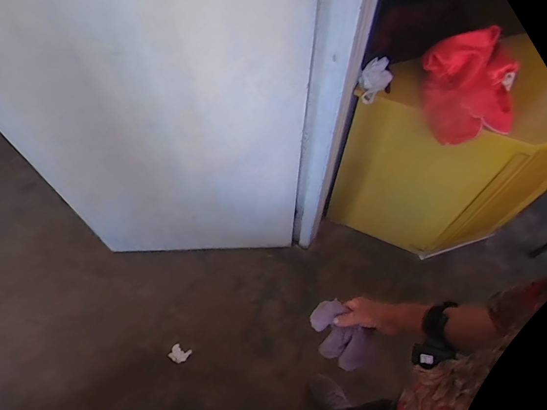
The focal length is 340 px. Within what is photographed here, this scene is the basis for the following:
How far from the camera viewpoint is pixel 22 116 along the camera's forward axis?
0.816m

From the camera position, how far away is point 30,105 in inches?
31.06

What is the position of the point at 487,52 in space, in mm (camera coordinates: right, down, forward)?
(546, -389, 855)

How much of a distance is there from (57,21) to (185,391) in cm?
114.9

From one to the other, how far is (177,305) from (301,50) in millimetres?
1090

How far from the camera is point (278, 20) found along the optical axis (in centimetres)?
66.1

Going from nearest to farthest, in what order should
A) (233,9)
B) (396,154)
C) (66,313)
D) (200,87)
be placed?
(233,9), (200,87), (396,154), (66,313)

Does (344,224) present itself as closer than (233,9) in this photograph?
No

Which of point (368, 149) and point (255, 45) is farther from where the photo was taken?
point (368, 149)

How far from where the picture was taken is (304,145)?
3.219 ft

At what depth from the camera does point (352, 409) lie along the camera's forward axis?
3.539 feet

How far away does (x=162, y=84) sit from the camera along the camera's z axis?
0.774m

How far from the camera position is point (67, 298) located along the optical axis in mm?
1406

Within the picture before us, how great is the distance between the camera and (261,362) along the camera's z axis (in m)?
1.250

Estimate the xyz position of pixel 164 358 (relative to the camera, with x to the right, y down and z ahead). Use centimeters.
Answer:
(-40.3, 57.1, 124.8)

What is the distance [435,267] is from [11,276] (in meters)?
1.867

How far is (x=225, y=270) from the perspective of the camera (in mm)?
1428

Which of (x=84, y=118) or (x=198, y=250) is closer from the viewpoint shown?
(x=84, y=118)

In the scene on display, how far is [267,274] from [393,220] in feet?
1.882

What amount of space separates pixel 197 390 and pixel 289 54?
1.132m

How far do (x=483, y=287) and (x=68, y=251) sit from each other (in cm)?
189.9

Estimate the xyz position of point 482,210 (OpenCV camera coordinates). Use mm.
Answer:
(750, 20, 1208)

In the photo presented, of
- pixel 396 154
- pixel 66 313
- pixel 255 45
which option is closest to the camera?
pixel 255 45
